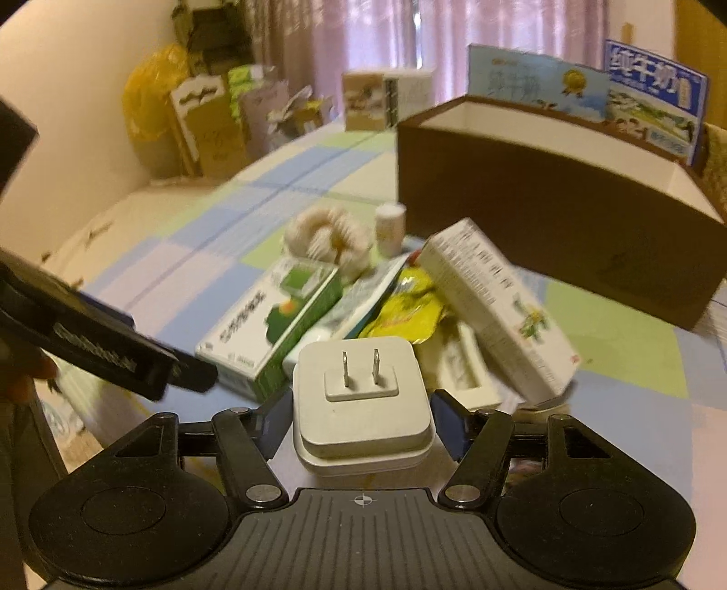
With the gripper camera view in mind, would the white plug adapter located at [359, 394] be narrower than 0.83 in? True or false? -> false
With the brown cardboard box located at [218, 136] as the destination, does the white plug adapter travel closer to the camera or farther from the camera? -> farther
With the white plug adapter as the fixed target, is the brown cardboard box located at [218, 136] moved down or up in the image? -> down
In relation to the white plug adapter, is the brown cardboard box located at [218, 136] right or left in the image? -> left
